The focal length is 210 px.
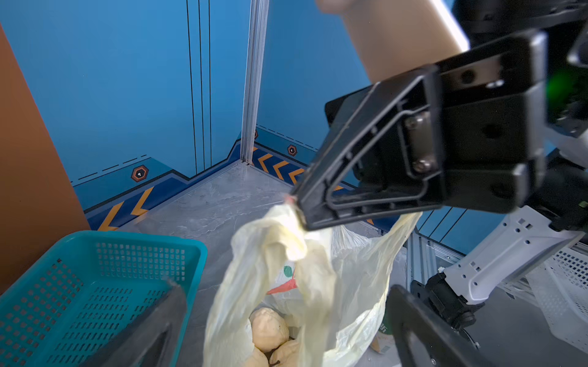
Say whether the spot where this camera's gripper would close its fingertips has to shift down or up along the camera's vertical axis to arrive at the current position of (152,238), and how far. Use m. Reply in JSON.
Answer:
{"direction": "down", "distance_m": 0.061}

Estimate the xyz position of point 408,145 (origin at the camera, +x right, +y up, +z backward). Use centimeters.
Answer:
(6.1, 1.6, -10.3)

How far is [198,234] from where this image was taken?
573mm

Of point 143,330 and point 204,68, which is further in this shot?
point 204,68

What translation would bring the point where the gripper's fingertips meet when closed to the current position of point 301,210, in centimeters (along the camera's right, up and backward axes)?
(0.5, 3.9, 1.3)

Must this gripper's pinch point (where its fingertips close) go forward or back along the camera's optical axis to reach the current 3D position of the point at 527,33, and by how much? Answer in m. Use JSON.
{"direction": "back", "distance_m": 0.019}

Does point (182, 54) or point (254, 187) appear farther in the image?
point (254, 187)

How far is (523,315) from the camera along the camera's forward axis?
0.575 m

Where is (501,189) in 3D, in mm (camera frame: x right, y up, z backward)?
(93, -4, -89)

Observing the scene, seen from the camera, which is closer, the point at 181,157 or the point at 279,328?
the point at 279,328

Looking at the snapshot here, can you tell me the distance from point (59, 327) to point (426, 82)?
0.597 m

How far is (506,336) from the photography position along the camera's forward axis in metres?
0.515

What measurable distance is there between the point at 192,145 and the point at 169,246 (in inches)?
14.29

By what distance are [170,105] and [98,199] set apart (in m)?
0.278

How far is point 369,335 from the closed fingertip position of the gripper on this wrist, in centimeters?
21.3

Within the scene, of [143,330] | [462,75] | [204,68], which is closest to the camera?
[143,330]

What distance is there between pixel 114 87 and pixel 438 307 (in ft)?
2.657

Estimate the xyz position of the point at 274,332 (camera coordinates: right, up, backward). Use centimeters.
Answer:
(-2.4, -25.9, -37.2)

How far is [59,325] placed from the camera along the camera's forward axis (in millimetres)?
356

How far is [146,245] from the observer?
415 millimetres

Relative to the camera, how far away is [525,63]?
0.077 metres

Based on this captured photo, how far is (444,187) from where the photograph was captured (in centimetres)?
10.4

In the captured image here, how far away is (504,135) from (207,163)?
0.806 m

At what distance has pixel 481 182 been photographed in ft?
0.307

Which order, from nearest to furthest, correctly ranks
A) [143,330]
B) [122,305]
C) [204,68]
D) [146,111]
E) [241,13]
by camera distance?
[143,330] → [122,305] → [146,111] → [204,68] → [241,13]

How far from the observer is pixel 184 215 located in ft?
2.009

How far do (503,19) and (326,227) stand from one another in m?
0.165
